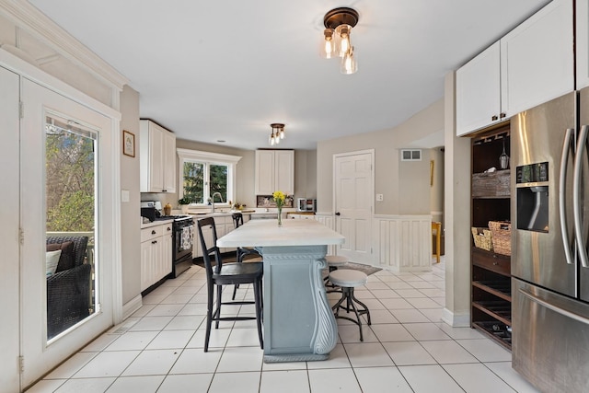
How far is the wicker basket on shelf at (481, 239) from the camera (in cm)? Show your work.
Edges: (484, 227), (484, 250)
Physical size ≈ 19.2 cm
Apparent size = 250 − 227 = 23 px
Focal length ≈ 270 px
Depth = focal length × physical size / apparent size = 270 × 19.2 / 23 = 225.4 cm
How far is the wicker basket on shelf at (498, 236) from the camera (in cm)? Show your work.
Edges: (500, 221), (500, 254)
Physical size ≈ 25.8 cm
Apparent size = 254 − 221 = 33 px
Depth = focal length × physical size / apparent size = 270 × 25.8 / 33 = 211.1 cm
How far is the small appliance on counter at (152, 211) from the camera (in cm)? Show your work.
Edges: (140, 210), (161, 210)
Physical size ≈ 30.9 cm
Apparent size = 161 − 140 = 21 px
Depth = focal length × physical size / apparent size = 270 × 30.9 / 21 = 397.3 cm
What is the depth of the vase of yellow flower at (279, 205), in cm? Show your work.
Edges: (275, 191), (281, 225)
Physical size ≈ 36.2 cm
Apparent size = √((281 − 275)² + (225 − 191)²) = 35 px
Depth = focal length × physical size / apparent size = 270 × 36.2 / 35 = 279.3 cm
